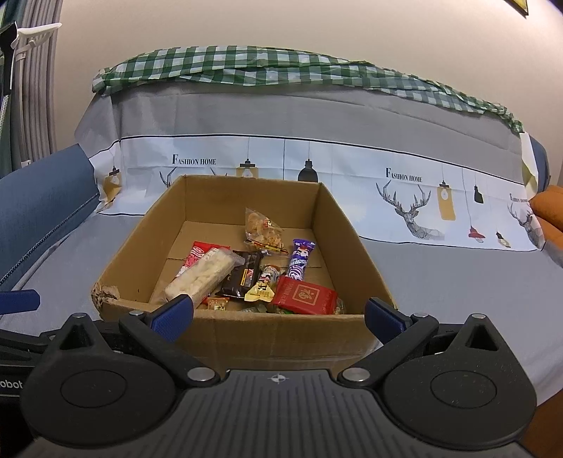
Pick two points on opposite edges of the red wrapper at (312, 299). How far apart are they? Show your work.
Actual size ≈ 7.6 cm
Edge pixels: (276, 290), (335, 306)
Size in pixels = √((335 - 276)² + (306 - 290)²) = 61 px
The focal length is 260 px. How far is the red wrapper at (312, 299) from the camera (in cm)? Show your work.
Depth = focal length × actual size / size in pixels = 260 × 7.6 / 61 = 32.4 cm
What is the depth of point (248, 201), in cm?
51.5
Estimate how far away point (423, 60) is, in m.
0.706
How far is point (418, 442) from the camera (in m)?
0.033
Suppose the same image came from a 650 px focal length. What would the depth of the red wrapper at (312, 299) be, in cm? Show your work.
Depth = focal length × actual size / size in pixels = 650 × 7.6 / 61 = 81.0 cm
